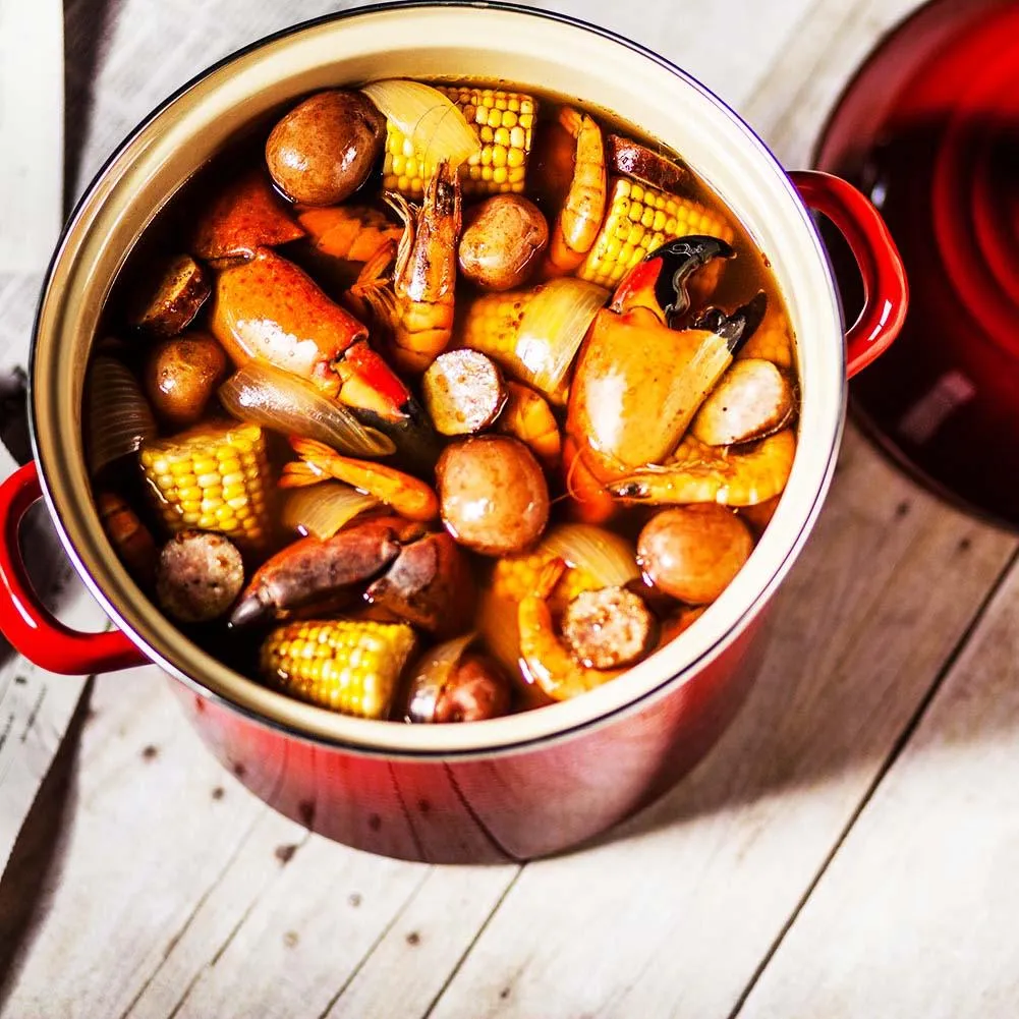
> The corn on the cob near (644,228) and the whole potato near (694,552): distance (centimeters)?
12.5 cm
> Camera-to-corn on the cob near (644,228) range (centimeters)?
66.3 cm
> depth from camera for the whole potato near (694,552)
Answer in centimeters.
62.2 cm
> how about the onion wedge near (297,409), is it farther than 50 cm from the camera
yes
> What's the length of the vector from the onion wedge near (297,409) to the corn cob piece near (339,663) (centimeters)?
9.6 cm
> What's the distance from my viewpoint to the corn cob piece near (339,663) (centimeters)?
61.3 cm
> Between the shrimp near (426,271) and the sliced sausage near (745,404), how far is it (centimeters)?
12.4 cm
